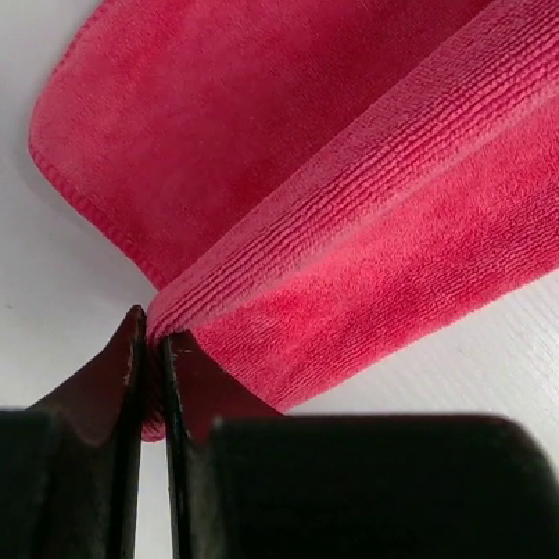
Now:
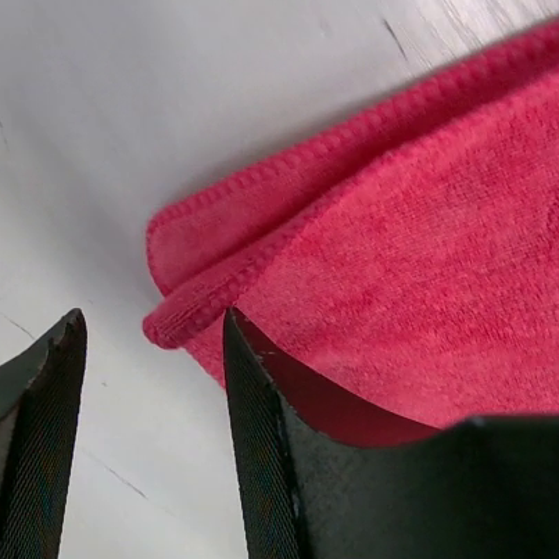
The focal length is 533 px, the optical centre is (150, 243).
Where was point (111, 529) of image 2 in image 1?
hidden
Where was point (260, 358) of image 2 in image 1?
on the gripper
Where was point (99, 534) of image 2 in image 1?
hidden
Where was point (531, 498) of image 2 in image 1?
on the gripper
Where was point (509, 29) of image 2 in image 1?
out of view
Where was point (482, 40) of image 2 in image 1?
out of view
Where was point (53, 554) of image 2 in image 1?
on the gripper
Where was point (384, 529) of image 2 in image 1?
on the gripper
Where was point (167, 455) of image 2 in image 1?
hidden
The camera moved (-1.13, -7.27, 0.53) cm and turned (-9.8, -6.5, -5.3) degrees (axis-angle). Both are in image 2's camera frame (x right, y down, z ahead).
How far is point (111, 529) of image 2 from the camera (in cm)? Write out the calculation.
Match in image 1: hidden, so can't triangulate
Estimated depth ≈ 27.7 cm
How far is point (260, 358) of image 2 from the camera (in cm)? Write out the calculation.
Match in image 1: it moves with the camera, so can't triangulate
Estimated depth ≈ 10.1 cm
